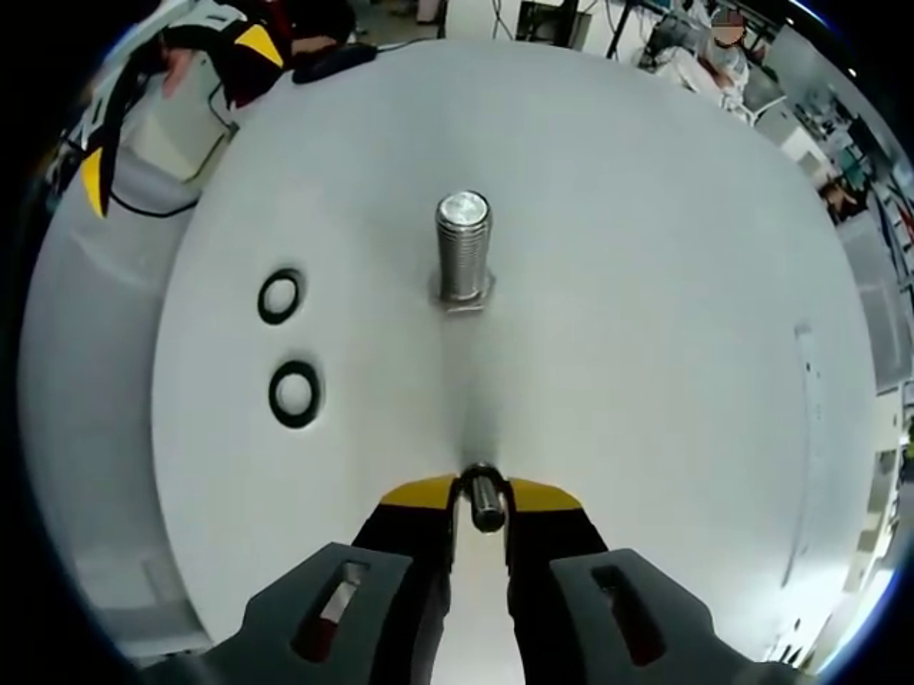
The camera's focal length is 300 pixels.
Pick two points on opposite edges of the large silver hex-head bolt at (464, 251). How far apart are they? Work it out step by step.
Physical size: about 1.8 cm
Edges: (439, 251), (487, 251)
Apparent size = 487 - 439 = 48 px
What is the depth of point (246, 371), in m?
0.142
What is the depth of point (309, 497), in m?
0.128
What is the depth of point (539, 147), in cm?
18.9
